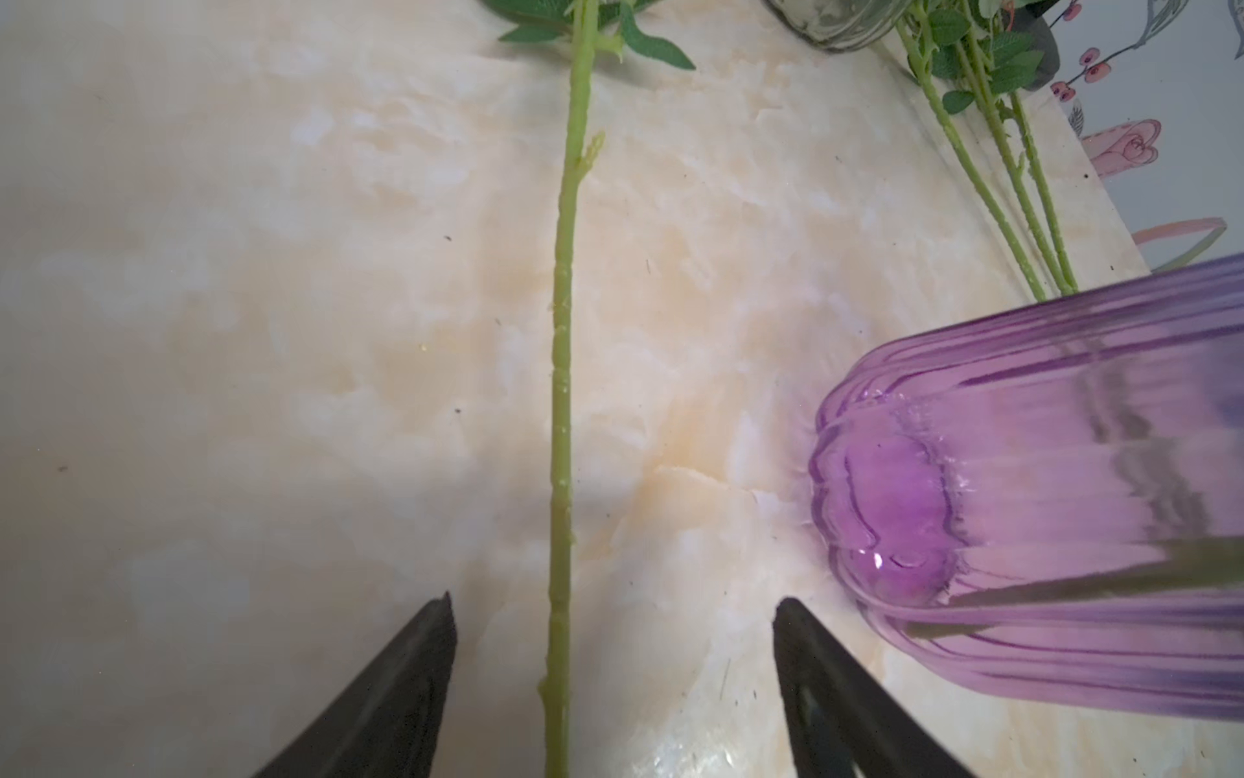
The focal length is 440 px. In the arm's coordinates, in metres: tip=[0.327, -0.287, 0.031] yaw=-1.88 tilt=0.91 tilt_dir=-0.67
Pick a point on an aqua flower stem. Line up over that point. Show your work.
Aqua flower stem: at (563, 336)
Going straight down, the gripper lands at: (583, 615)
Error right in the image ~ -0.008 m
Error up in the image ~ 0.072 m
Image right, in the arm's axes = (cos(yaw), sin(yaw)) = (cos(-1.88), sin(-1.88)) = (-0.304, -0.953)
Image up, in the arm's axes = (-sin(yaw), cos(yaw)) = (0.953, -0.304)
Move = error right * image right + error up * image up = -0.008 * (-0.304, -0.953) + 0.072 * (0.953, -0.304) = (0.071, -0.014) m
Goal = tip + move = (0.327, -0.287) + (0.071, -0.014) = (0.398, -0.301) m
Length of the move = sqrt(0.071**2 + (-0.014)**2) = 0.072 m
Lined up before moving (within 0.02 m)? 0.072 >= 0.02, so no
